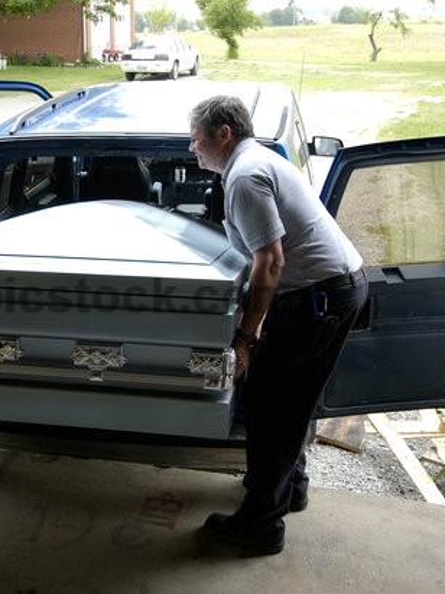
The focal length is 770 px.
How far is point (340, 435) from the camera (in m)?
4.301
